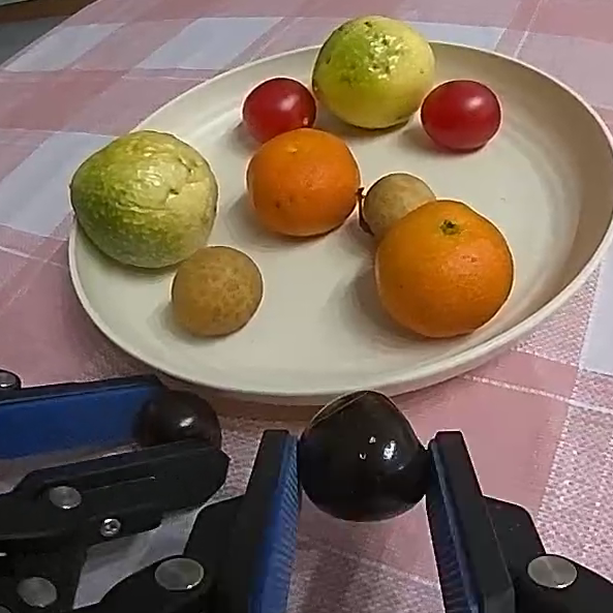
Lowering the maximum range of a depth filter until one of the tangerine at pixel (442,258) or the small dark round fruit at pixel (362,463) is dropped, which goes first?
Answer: The tangerine.
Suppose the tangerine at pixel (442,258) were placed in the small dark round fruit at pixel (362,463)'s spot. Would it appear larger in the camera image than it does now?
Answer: Yes.
